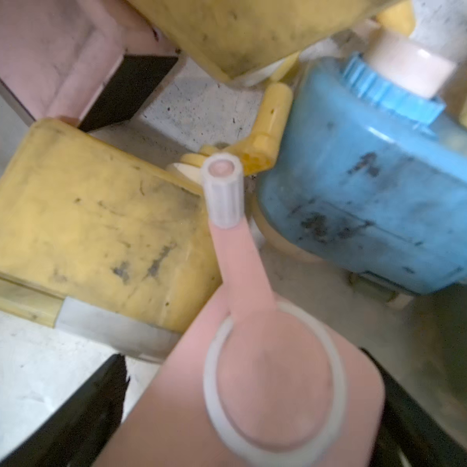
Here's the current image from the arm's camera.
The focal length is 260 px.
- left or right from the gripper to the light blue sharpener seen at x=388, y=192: right
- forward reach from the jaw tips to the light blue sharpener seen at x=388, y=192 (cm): 1.6
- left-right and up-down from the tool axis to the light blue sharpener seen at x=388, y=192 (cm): right by 4.9 and up by 5.9
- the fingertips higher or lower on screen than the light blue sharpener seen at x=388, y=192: lower
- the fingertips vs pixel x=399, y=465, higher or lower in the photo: higher
